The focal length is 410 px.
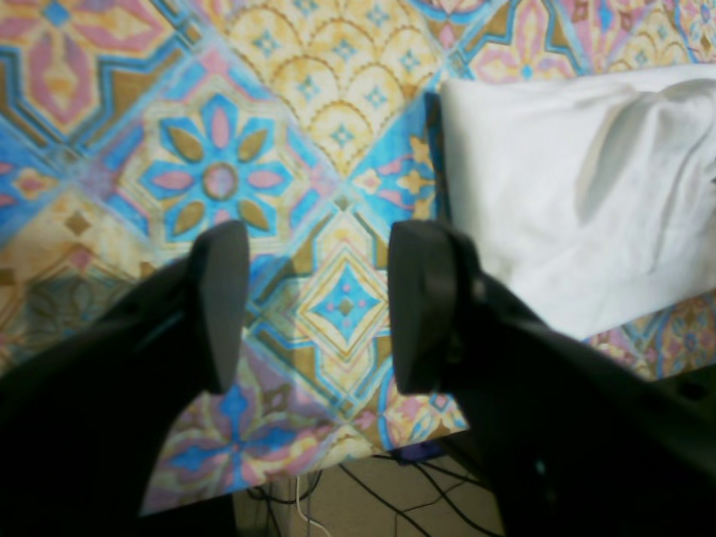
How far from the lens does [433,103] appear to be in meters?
0.23

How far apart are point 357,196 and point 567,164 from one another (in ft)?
0.42

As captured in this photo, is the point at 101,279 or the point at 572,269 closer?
the point at 101,279

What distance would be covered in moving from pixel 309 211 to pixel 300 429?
11.3cm

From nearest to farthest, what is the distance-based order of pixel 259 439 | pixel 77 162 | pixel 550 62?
pixel 77 162 → pixel 259 439 → pixel 550 62

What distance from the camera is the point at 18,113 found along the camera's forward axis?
0.15m

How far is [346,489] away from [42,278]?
109.2 centimetres

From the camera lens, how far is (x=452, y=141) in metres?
0.22

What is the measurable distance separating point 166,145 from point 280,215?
0.06 m

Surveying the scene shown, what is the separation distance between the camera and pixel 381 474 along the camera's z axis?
110.5 centimetres

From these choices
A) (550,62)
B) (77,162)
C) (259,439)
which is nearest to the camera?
(77,162)

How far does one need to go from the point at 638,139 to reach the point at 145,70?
273 millimetres

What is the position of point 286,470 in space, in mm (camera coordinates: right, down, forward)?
(-38, 106, 208)

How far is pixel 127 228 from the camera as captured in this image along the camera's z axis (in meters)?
0.17

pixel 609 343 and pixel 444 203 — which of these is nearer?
pixel 444 203

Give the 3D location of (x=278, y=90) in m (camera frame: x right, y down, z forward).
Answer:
(-0.038, -0.084, 0.190)

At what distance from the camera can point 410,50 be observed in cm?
21.8

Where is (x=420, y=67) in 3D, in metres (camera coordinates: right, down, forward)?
(0.033, -0.108, 0.221)

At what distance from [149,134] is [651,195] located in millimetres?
296

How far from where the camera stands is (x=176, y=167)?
0.568 feet

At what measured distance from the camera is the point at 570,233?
0.24 metres

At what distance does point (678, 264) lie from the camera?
0.992 ft

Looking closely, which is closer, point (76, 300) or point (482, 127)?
point (76, 300)
